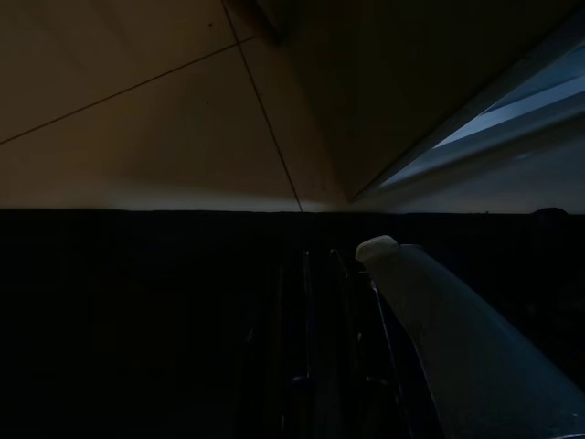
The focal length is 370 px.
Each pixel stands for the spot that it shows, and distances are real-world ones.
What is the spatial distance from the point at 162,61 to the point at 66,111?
0.20 metres

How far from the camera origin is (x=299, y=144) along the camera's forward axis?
0.60 meters

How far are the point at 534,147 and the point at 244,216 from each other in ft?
1.50

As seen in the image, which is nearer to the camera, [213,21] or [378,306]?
[378,306]

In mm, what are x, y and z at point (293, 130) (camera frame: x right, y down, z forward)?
(-6, -149, 604)

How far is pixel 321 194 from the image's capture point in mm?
594

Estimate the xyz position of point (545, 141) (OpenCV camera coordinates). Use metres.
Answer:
(0.375, -0.120, 0.551)

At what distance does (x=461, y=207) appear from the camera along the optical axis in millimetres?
556

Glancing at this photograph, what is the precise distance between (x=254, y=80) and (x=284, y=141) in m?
0.12

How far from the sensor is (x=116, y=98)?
24.78 inches

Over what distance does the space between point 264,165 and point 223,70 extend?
17.8cm

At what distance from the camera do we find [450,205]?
1.829 feet

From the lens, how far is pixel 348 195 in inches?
21.80

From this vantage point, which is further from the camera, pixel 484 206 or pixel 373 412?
pixel 484 206

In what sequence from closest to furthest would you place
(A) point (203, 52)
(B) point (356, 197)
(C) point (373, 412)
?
(C) point (373, 412) → (B) point (356, 197) → (A) point (203, 52)

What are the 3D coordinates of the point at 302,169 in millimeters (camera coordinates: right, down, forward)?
(8, -83, 598)

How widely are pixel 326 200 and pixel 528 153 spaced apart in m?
0.31

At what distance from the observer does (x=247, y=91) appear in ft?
2.01

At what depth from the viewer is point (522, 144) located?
0.55 meters

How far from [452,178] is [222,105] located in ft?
1.28

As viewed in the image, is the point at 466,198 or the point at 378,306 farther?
the point at 466,198

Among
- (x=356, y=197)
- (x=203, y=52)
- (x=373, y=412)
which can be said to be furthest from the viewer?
(x=203, y=52)

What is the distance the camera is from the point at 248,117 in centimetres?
60.8
